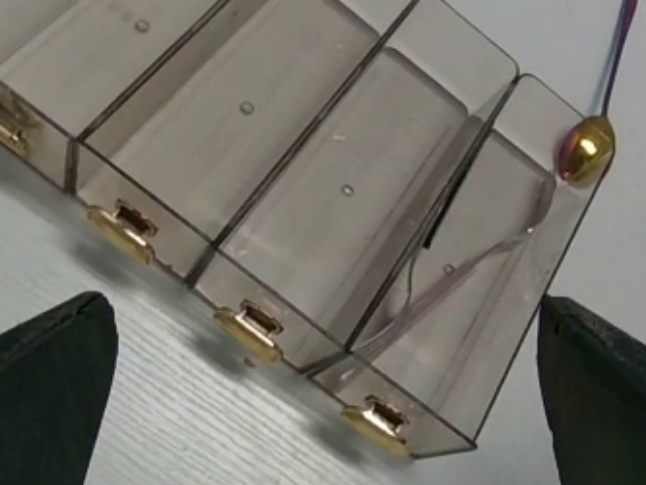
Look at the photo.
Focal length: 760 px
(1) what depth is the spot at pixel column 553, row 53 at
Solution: 56.6 centimeters
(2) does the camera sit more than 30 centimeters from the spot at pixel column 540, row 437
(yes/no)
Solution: yes
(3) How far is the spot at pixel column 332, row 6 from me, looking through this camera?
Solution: 50.6 centimeters
